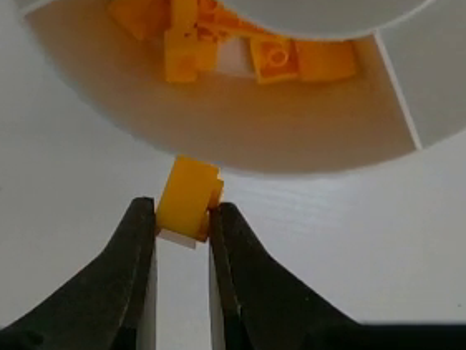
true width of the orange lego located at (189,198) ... 1.1 cm
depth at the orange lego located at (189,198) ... 13.7 cm
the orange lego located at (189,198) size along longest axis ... 1.6 cm
